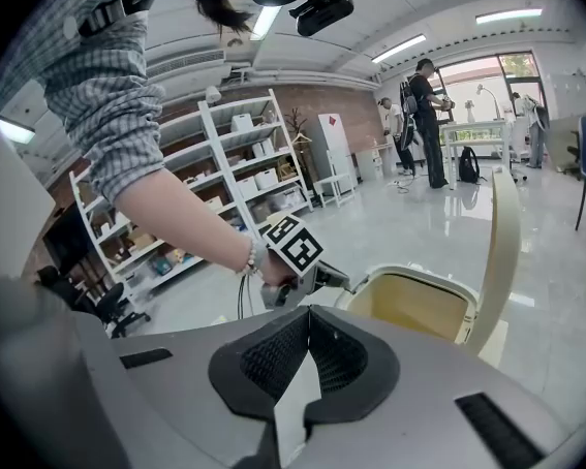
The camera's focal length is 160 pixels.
- Is the point at x=211, y=270 less than 1.1 meters from the camera? (Y/N)
- N
- Give me the range from the camera to the point at x=206, y=169. Use m.
- Roughly 2.26 meters.
- What distance is there between the point at x=289, y=247 and the point at x=211, y=270, in m?
- Best guess: 1.99 meters.
- Now find how far the point at x=198, y=321 is from the point at x=206, y=169. Use m.
- Just about 2.17 meters.
